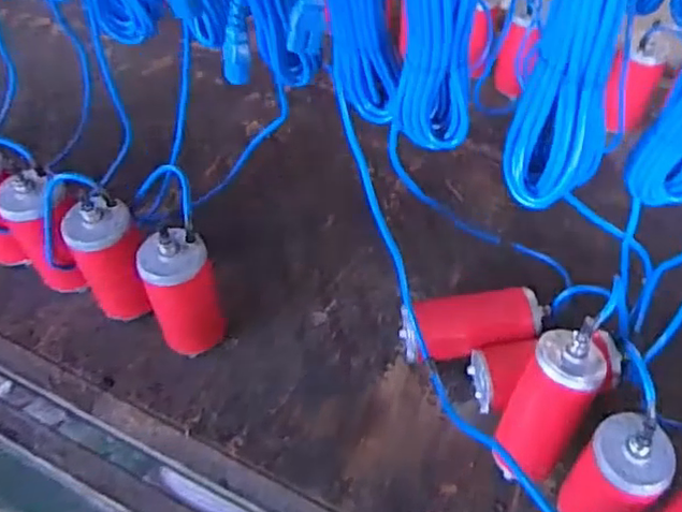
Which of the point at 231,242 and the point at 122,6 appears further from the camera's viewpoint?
the point at 231,242

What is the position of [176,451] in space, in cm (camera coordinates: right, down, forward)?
(-18.7, 22.5, 81.2)

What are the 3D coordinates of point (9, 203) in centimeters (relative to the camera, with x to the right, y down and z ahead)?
(-38.3, -6.5, 81.0)

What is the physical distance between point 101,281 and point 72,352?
0.096m

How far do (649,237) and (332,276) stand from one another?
43.3 cm

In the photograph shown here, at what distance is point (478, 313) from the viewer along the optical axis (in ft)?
2.901

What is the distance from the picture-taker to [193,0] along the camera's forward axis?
660 millimetres

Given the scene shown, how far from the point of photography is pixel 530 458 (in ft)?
2.423

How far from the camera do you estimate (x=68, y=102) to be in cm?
126.0

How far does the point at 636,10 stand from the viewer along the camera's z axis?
0.716 meters

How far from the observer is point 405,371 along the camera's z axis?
2.785 feet

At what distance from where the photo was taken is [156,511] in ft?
2.405

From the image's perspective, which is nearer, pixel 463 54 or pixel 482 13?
pixel 463 54

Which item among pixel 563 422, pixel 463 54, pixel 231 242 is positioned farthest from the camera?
pixel 231 242

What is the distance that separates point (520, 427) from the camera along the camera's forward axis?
0.741 meters

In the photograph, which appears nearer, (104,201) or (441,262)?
(104,201)

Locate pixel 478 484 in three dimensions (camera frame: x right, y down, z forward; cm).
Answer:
(16.0, 25.8, 75.5)

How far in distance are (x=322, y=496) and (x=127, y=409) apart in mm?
260

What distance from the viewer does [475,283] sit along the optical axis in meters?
0.940

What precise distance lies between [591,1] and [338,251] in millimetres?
609

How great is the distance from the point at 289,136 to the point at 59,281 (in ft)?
1.361

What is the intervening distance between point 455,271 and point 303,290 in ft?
0.715

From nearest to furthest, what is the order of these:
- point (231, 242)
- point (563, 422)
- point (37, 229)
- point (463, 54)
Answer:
point (463, 54)
point (563, 422)
point (37, 229)
point (231, 242)
